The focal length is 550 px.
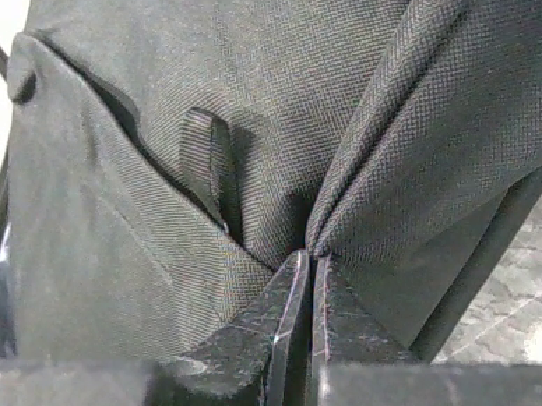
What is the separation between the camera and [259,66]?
15.8 cm

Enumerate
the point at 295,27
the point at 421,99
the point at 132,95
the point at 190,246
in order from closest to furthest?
1. the point at 421,99
2. the point at 295,27
3. the point at 190,246
4. the point at 132,95

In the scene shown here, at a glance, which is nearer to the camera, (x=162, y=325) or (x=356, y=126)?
(x=356, y=126)

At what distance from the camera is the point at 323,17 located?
0.141m

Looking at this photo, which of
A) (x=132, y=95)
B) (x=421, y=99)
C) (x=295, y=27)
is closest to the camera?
(x=421, y=99)

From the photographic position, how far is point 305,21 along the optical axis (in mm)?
146

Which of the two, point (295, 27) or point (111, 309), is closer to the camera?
point (295, 27)

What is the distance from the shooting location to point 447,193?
0.450 feet

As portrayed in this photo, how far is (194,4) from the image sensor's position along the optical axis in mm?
184

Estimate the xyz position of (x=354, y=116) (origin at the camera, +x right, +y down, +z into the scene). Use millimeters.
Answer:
(20, -21, 130)

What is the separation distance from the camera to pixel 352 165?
0.422 ft

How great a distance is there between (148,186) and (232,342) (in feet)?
0.371

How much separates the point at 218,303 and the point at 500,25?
10.8 cm

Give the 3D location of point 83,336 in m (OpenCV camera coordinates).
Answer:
(-0.081, 0.058, 0.248)

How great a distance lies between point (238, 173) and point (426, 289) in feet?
0.213

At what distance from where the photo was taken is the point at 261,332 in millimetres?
91

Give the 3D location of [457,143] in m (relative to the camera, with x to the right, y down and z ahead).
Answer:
(0.046, -0.015, 0.131)

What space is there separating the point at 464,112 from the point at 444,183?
0.019 metres

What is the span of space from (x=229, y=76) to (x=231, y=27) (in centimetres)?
1.6

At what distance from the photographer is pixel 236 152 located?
16.1 centimetres

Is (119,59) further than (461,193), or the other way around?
(119,59)

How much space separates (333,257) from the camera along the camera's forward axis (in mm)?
135

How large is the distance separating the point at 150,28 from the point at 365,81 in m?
0.101
